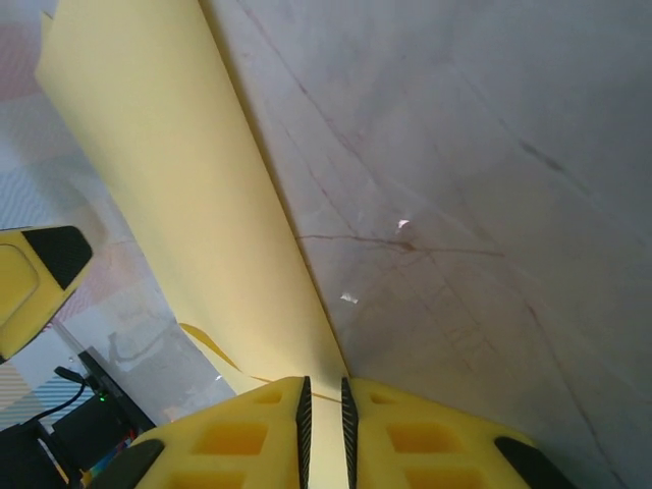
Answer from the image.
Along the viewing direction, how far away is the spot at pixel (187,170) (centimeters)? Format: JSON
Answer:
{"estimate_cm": 9.4}
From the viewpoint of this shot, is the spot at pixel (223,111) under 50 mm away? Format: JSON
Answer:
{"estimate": false}
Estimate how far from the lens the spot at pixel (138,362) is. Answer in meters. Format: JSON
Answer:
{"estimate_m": 0.277}
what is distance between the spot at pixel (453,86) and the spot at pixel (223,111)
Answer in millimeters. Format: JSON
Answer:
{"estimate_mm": 45}
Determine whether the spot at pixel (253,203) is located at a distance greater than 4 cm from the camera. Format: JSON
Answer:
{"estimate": true}
